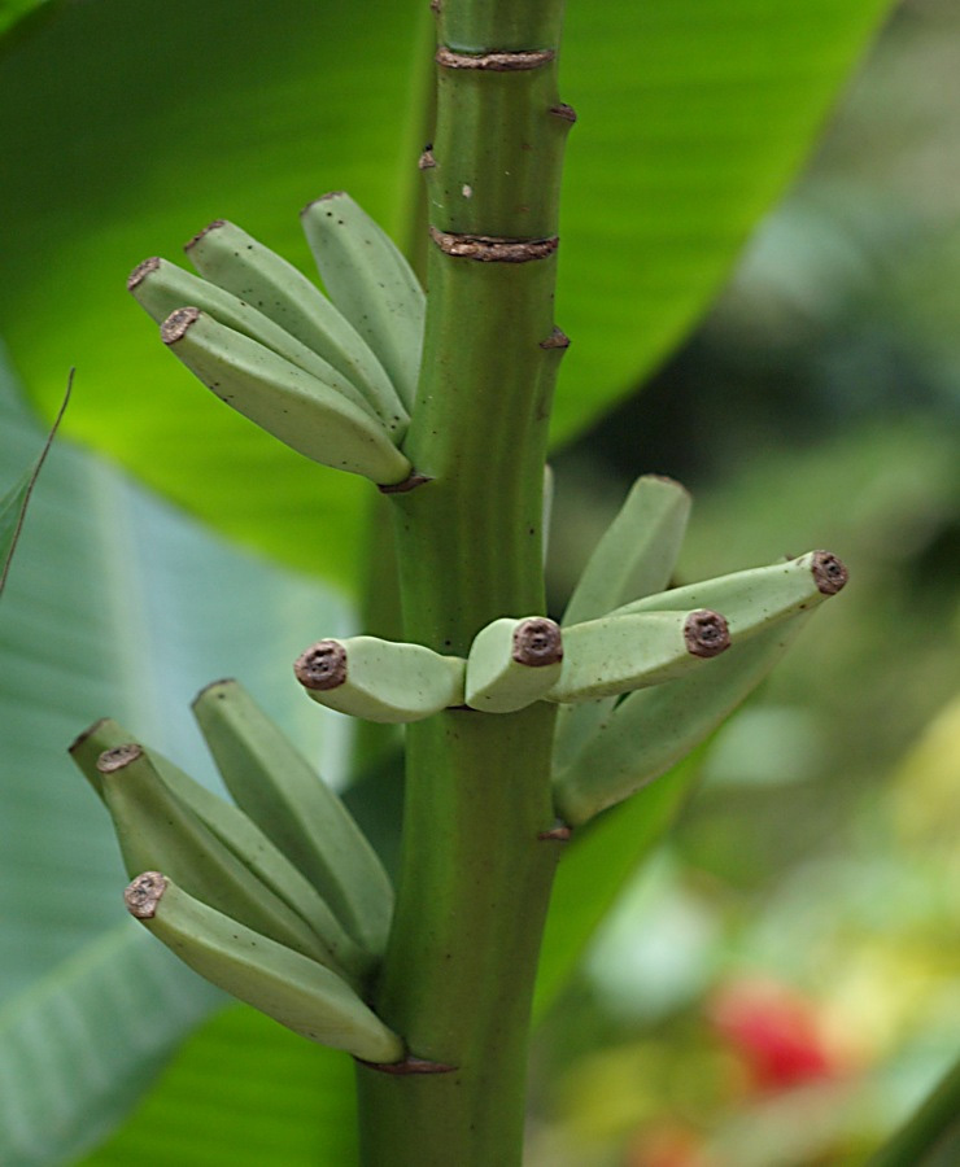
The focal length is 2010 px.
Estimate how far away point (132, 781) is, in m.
0.398
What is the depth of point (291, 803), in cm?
45.3
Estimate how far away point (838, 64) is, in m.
0.642
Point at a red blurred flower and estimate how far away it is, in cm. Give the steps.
Position in the image: (775, 1035)
Edges: (719, 992), (834, 1076)
Size in pixels = sqrt((834 - 719)^2 + (1076 - 992)^2) = 142 px
True size ≈ 9.2 cm
Depth = focal length * true size / size in pixels = 2010 * 9.2 / 142 = 130.2 cm
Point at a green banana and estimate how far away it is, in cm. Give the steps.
Position in the image: (236, 846)
Edges: (91, 726), (371, 960)
Size in pixels = sqrt((371 - 91)^2 + (960 - 726)^2) = 365 px
True size ≈ 7.8 cm
Depth = focal length * true size / size in pixels = 2010 * 7.8 / 365 = 43.0 cm
